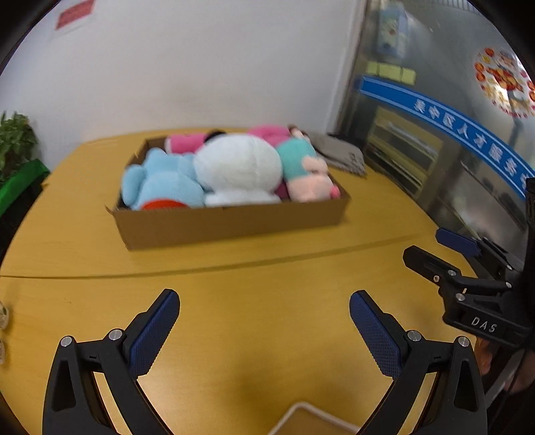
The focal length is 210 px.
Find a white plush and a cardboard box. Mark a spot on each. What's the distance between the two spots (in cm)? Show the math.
White plush: pixel (240, 168), depth ≈ 32.2 cm
Cardboard box: pixel (164, 227), depth ≈ 29.1 cm
Difference across the image ≈ 15.0 cm
Depth difference = 32.2 − 29.1 = 3.1 cm
Distance = √(difference across the image² + depth difference²) = √(15.0² + 3.1²) = 15.3 cm
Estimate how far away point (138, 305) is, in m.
0.242
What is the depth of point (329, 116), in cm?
99.0
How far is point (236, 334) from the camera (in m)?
0.246
